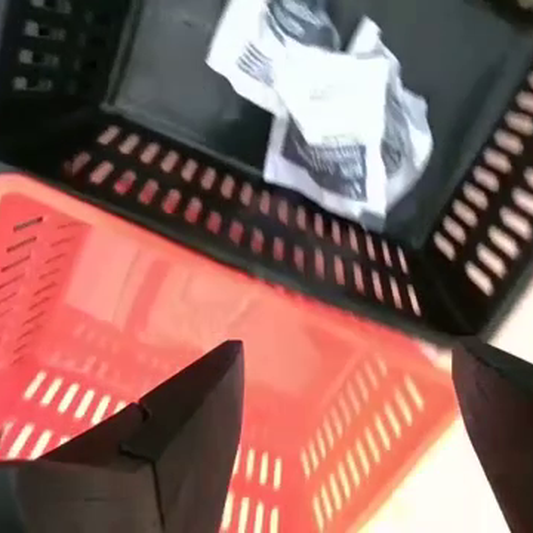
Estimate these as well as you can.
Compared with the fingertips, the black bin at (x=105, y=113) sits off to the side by 75 millimeters to the left.
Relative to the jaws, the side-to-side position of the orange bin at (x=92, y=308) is 95 millimeters to the left.
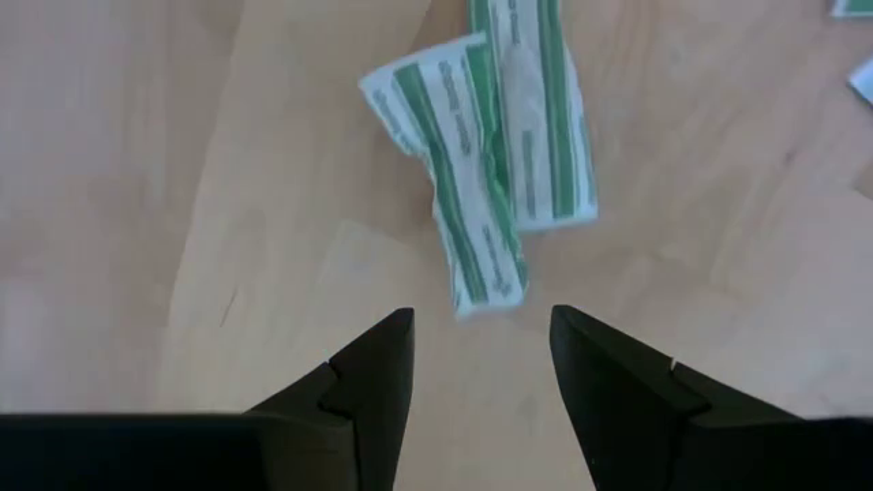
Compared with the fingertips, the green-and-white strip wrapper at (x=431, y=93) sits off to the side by 13 millimeters to the left.
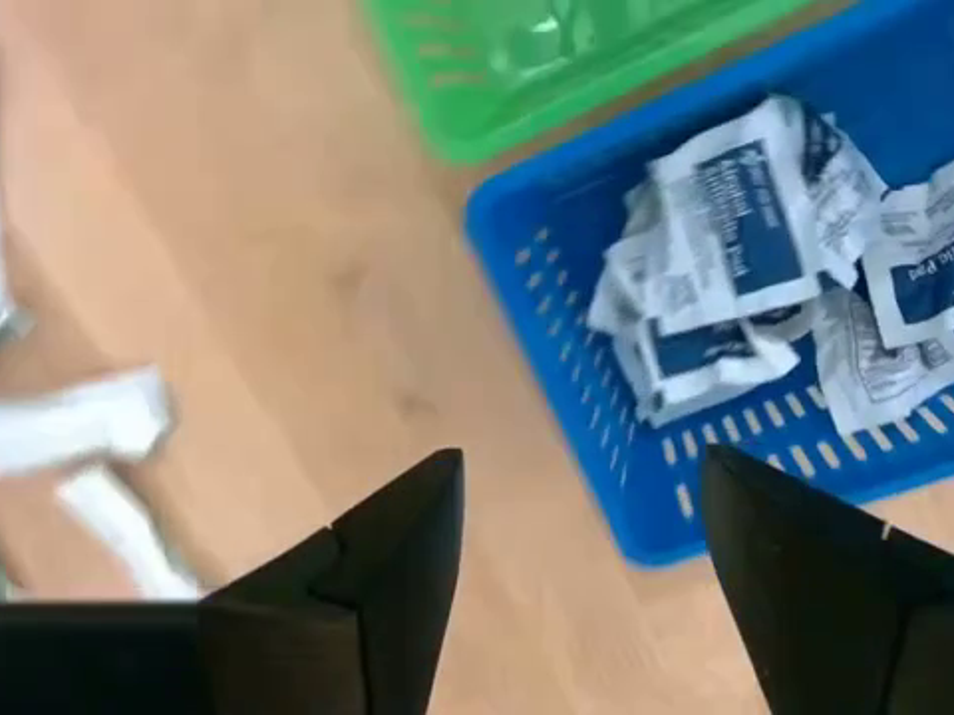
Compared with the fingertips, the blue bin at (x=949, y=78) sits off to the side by 109 millimeters to the right.
